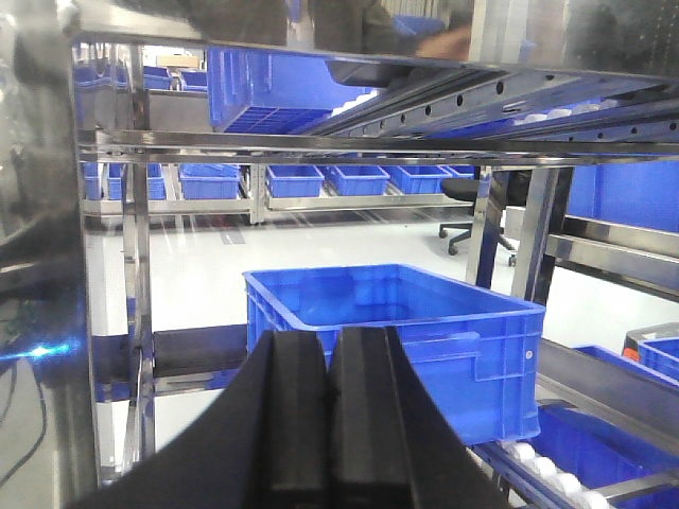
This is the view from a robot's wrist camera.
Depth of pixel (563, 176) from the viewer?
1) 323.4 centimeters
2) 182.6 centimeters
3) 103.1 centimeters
3
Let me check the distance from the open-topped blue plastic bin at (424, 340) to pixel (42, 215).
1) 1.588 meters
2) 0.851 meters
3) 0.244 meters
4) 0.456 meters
4
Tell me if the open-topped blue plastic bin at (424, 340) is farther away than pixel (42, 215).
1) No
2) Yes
2
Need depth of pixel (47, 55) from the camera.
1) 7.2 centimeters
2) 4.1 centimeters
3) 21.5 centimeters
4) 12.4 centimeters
3
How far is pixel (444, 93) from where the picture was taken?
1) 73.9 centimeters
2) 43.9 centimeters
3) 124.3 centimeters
2
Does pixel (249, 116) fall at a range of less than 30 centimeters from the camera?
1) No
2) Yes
1
